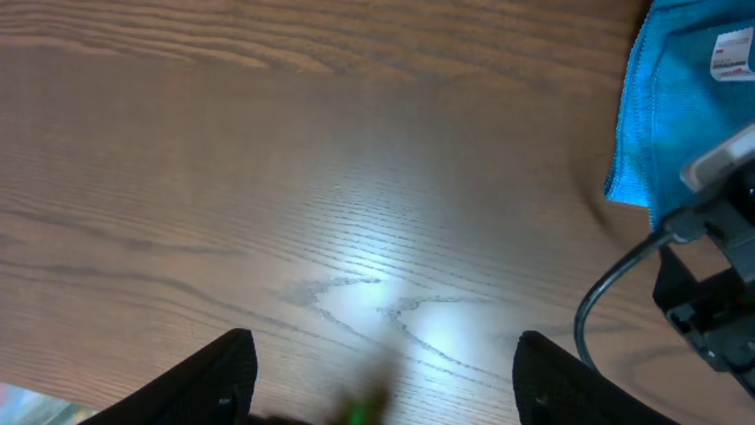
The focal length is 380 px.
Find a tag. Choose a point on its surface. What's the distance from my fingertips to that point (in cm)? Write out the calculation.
Where the fingertips would meet: pixel (376, 348), depth ≈ 9.5 cm
Tag: pixel (729, 59), depth ≈ 24.9 cm
Ahead = object depth - fingertip depth = 24.9 - 9.5 = 15.4 cm
Right of the fingertips ≈ 23.0 cm
Down from the fingertips ≈ -13.5 cm
Straight-line distance = sqrt(ahead^2 + right^2 + down^2) = sqrt(15.4^2 + 23.0^2 + (-13.5)^2) = 30.8 cm
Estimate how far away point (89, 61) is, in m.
0.378
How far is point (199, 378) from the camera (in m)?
0.071
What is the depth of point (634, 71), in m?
0.272
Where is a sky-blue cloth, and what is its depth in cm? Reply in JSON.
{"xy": [685, 110], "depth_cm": 26.2}
